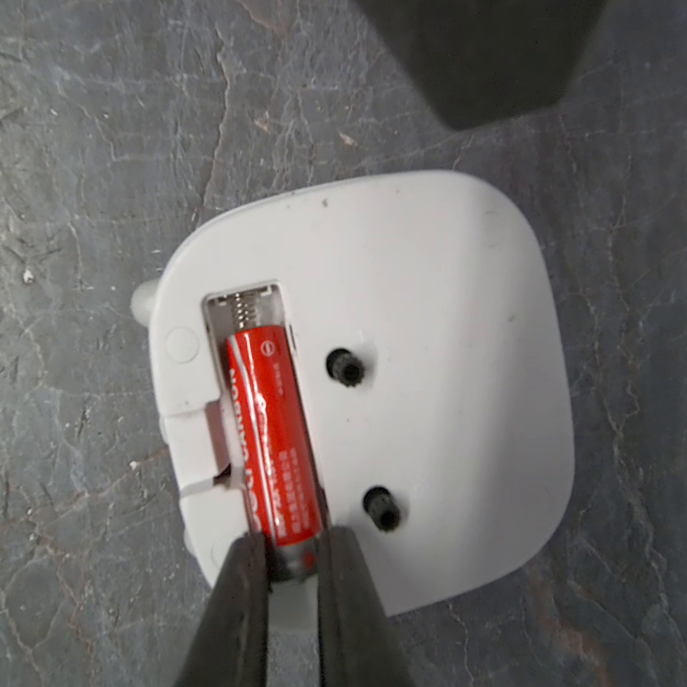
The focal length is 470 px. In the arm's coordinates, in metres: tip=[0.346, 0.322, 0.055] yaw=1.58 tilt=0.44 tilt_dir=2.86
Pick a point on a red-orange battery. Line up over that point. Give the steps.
Red-orange battery: at (270, 424)
Spot straight below the gripper: (293, 570)
Gap right in the image ≈ -0.004 m
Gap up in the image ≈ 0.027 m
Image right, in the arm's axes = (cos(yaw), sin(yaw)) = (cos(1.58), sin(1.58)) = (-0.009, 1.000)
Image up, in the arm's axes = (-sin(yaw), cos(yaw)) = (-1.000, -0.009)
Move = gap right * image right + gap up * image up = -0.004 * (-0.009, 1.000) + 0.027 * (-1.000, -0.009) = (-0.027, -0.004) m
Target = tip + move = (0.346, 0.322) + (-0.027, -0.004) = (0.319, 0.318) m
Distance to move = sqrt((-0.027)^2 + (-0.004)^2) = 0.027 m
Already lined up (within 0.02 m)? 0.027 >= 0.02, so no
